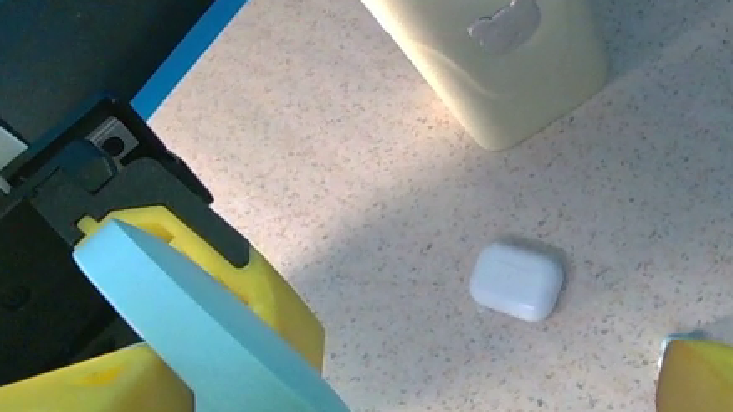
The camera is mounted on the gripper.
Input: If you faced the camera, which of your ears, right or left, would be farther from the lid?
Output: Left.
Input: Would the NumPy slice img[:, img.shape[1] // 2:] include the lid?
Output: No.
